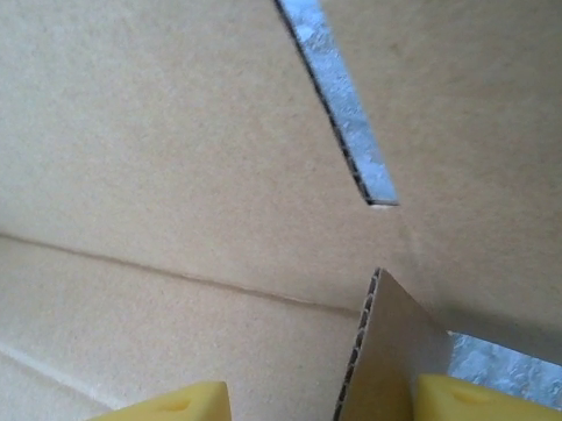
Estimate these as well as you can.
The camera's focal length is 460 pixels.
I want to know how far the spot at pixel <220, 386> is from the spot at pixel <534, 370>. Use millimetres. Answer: 115 millimetres
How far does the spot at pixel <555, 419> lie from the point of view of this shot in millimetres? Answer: 66 millimetres
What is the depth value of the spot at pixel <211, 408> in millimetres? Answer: 81 millimetres
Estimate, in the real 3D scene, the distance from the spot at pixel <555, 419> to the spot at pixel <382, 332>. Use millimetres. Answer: 35 millimetres
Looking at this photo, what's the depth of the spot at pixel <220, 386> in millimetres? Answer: 87 millimetres
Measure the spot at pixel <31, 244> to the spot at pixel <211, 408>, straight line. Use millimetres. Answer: 231 millimetres
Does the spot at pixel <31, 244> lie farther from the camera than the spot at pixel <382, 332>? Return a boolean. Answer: true
